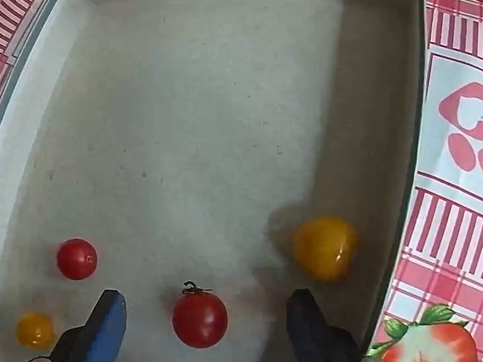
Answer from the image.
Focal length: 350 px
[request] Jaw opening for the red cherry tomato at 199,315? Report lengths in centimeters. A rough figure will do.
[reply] Roughly 2 centimeters.
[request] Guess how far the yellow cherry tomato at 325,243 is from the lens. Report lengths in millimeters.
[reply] About 111 millimeters from the camera.
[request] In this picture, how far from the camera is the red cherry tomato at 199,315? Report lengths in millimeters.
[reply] I'd say 125 millimeters.
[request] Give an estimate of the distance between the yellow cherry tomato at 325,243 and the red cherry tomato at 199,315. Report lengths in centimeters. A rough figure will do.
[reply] Straight line: 5 centimeters.
